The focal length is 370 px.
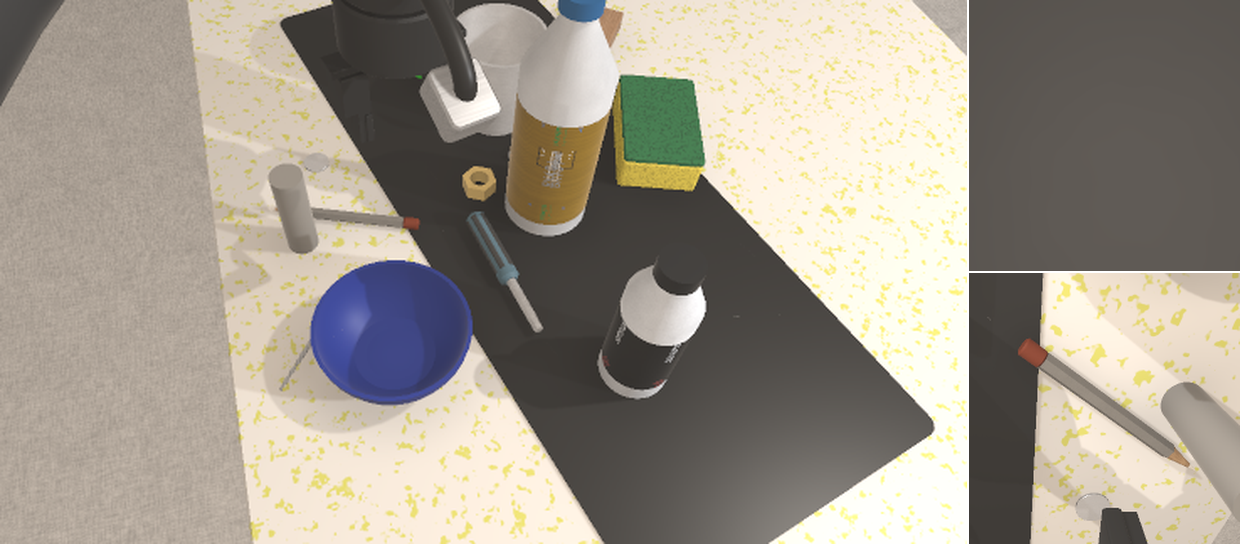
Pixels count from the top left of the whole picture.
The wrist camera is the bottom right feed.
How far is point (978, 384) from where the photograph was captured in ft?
0.618

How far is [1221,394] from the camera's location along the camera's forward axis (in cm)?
22.1

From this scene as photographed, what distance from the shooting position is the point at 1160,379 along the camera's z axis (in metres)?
0.210

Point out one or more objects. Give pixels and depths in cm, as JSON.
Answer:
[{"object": "coin", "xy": [1092, 505], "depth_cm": 24.0}, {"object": "pencil", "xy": [1099, 401], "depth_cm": 19.6}, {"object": "cylinder", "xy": [1231, 458], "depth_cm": 15.5}]

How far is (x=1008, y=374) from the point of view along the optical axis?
189 millimetres

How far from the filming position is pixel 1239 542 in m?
1.497

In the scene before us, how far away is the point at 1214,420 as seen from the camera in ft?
0.579

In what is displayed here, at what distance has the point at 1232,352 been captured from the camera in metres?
0.210
